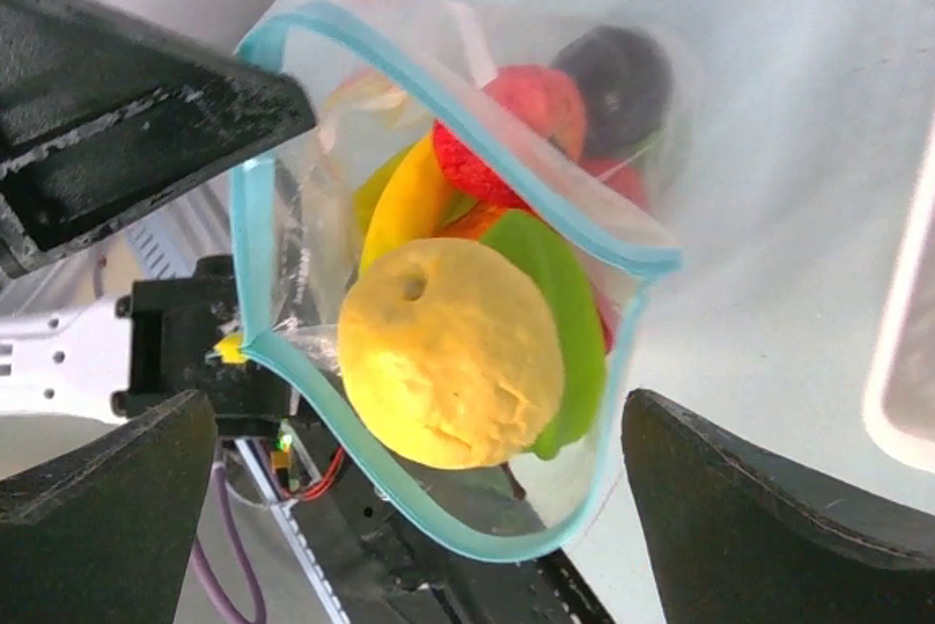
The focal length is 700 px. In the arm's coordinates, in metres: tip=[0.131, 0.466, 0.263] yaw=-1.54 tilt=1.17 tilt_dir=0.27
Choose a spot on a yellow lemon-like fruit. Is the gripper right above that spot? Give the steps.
Yellow lemon-like fruit: at (450, 355)
Going straight down, the gripper lands at: (532, 430)
Error right in the image: about -0.015 m
Error up in the image: about 0.020 m
Image right, in the arm's axes = (cos(yaw), sin(yaw)) = (cos(-1.54), sin(-1.54)) = (0.031, -1.000)
Image up, in the arm's axes = (-sin(yaw), cos(yaw)) = (1.000, 0.031)
Move = error right * image right + error up * image up = -0.015 * (0.031, -1.000) + 0.020 * (1.000, 0.031) = (0.020, 0.016) m
Goal = tip + move = (0.131, 0.466) + (0.020, 0.016) = (0.151, 0.482) m
Length of the move = sqrt(0.020^2 + 0.016^2) = 0.026 m
Lined up (within 0.02 m)? 0.026 >= 0.02, so no
